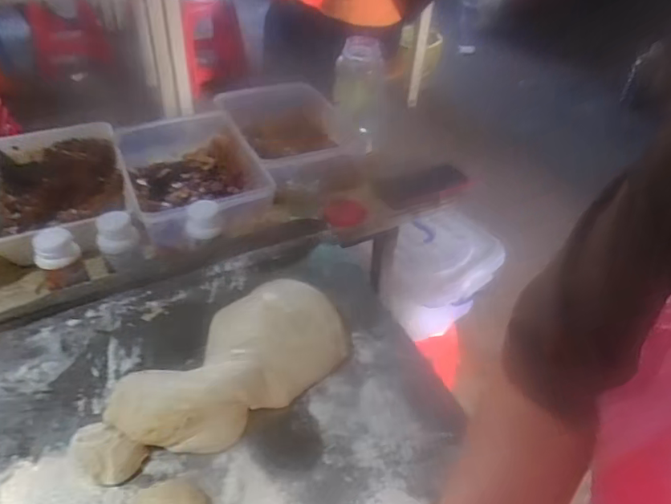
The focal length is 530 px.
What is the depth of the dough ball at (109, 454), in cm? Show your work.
Edge pixels: (72, 436), (137, 473)
True size ~ 7.1 cm
Size in pixels = sqrt((137 - 72)**2 + (473 - 436)**2) = 75 px
Depth = focal length * true size / size in pixels = 530 * 7.1 / 75 = 50.2 cm
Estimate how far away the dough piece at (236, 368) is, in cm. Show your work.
Edge pixels: (131, 440), (331, 302)
True size ~ 26.8 cm
Size in pixels = sqrt((331 - 131)**2 + (440 - 302)**2) = 243 px
Depth = focal length * true size / size in pixels = 530 * 26.8 / 243 = 58.5 cm
